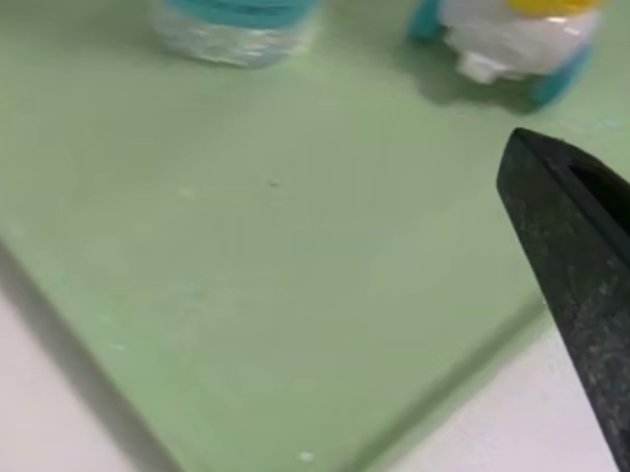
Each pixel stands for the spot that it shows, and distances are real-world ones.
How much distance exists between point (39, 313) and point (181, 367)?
4.6 centimetres

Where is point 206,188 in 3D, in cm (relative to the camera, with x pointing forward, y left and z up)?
(30.7, 3.6, 1.5)

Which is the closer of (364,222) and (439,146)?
(364,222)

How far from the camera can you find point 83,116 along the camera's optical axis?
0.308m

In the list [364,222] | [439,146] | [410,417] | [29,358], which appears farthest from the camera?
[439,146]

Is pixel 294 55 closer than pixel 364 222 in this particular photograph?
No

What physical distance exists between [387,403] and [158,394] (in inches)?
2.64

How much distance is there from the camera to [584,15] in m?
0.331

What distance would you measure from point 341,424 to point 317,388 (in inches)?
0.47

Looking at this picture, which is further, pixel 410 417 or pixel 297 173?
pixel 297 173

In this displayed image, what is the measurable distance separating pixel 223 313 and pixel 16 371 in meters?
0.065

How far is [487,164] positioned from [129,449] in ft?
0.509

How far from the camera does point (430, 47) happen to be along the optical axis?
0.355 m

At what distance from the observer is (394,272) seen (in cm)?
31.0

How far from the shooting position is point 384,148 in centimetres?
33.0

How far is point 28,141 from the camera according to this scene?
0.981ft

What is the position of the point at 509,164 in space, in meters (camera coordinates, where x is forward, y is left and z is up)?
(0.129, -0.024, 0.009)

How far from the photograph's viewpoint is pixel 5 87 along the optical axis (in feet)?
1.003

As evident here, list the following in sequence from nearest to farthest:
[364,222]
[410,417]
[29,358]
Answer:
[29,358] < [410,417] < [364,222]

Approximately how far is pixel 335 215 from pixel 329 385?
5.8 centimetres

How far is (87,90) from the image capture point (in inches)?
12.33

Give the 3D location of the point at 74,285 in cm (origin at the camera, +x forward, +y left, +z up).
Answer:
(28.1, 7.3, -1.6)

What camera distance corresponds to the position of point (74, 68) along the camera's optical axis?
12.42 inches
